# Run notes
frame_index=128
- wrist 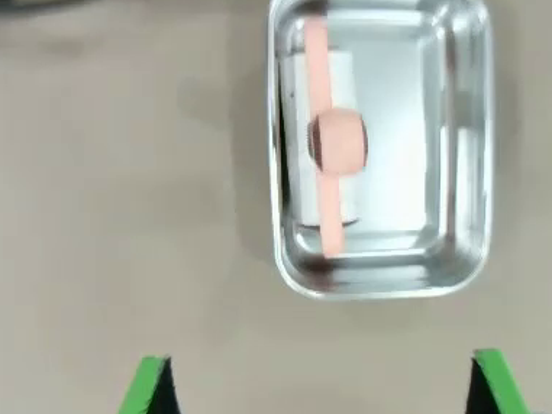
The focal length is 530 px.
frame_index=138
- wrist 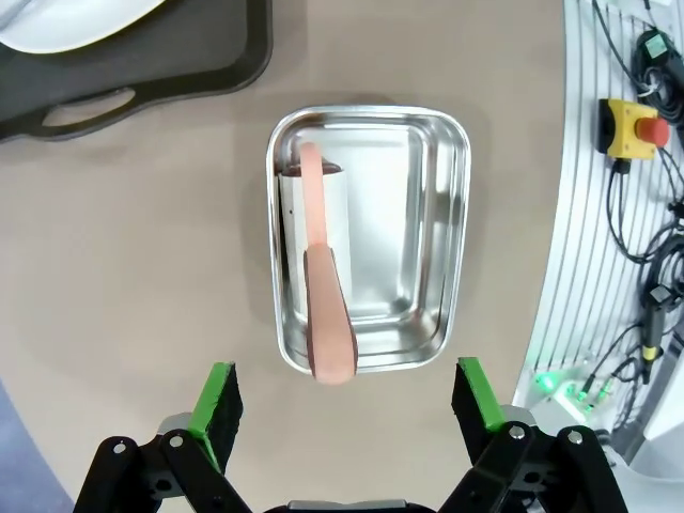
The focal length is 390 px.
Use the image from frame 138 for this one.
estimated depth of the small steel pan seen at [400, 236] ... 31 cm.
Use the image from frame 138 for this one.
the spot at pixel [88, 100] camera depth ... 24 cm.
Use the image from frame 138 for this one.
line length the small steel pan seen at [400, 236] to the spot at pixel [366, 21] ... 17 cm.
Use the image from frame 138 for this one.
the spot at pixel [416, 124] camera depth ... 27 cm.
